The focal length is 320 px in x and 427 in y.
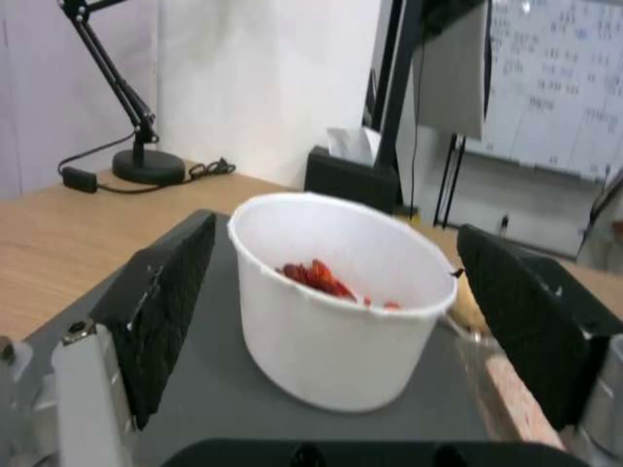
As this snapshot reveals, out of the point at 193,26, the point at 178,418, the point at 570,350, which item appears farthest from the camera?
the point at 193,26

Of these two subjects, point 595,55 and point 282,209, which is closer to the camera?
point 282,209

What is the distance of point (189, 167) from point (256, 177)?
172 millimetres

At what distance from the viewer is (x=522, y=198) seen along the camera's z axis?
2.75 m

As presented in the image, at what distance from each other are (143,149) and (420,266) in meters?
0.62

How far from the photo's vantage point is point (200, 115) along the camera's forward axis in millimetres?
831

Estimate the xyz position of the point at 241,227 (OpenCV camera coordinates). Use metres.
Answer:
(-0.074, -0.006, 0.336)

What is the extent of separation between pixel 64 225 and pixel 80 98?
0.47 meters

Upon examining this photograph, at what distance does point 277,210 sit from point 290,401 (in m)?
0.18

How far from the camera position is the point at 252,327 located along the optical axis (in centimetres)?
29.0

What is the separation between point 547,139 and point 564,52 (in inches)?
18.76

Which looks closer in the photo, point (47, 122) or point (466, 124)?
point (47, 122)

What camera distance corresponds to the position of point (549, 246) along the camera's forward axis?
110.72 inches

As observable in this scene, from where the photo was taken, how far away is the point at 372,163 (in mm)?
717

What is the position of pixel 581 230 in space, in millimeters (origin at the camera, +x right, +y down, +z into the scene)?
(2377, -27, 2732)

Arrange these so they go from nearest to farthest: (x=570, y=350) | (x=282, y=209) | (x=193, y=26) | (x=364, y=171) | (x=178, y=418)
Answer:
(x=570, y=350) < (x=178, y=418) < (x=282, y=209) < (x=364, y=171) < (x=193, y=26)

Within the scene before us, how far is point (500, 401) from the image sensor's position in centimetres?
32.7

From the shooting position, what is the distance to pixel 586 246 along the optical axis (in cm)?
185.5

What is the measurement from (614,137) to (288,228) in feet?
10.35

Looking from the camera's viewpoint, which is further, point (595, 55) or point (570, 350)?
point (595, 55)

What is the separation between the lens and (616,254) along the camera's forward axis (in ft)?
5.53

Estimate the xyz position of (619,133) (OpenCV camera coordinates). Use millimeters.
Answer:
(2374, -586, 2402)

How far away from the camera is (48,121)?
31.38 inches
